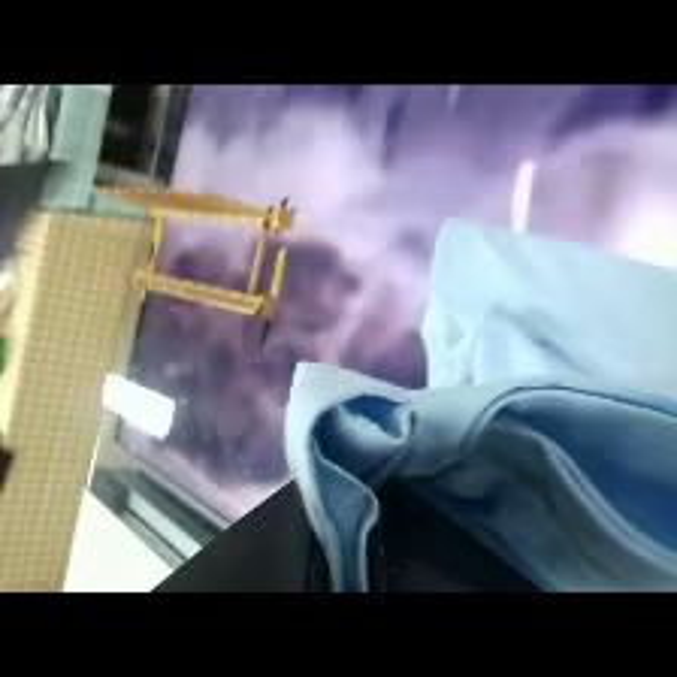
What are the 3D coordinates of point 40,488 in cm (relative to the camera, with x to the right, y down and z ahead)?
(-47.7, 20.9, 129.7)

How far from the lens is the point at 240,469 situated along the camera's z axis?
768mm

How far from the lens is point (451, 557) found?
0.11 m

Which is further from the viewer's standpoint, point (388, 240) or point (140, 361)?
point (140, 361)

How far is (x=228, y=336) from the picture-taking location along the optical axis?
0.82 metres

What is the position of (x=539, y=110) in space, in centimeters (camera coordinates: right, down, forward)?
(18.4, -20.1, 52.5)

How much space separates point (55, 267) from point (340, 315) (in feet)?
2.62

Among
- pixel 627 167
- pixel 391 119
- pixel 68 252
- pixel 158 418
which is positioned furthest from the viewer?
pixel 68 252

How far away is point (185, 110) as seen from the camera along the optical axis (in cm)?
97.3

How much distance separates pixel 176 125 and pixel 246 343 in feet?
1.29

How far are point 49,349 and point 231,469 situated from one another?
2.193ft

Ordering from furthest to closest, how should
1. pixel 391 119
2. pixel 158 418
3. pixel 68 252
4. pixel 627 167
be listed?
1. pixel 68 252
2. pixel 158 418
3. pixel 391 119
4. pixel 627 167

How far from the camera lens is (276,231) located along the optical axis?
77.0cm

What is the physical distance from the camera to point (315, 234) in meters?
0.71

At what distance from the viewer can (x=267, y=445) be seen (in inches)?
28.93

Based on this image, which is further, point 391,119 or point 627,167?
point 391,119

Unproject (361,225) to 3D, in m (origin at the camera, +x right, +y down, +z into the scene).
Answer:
(0.062, -0.145, 0.664)

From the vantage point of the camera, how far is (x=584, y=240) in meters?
0.48

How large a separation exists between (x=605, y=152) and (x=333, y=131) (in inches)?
12.06

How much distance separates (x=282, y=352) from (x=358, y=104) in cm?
26.0

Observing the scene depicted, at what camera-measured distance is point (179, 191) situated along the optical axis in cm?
94.8

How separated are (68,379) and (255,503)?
26.89 inches
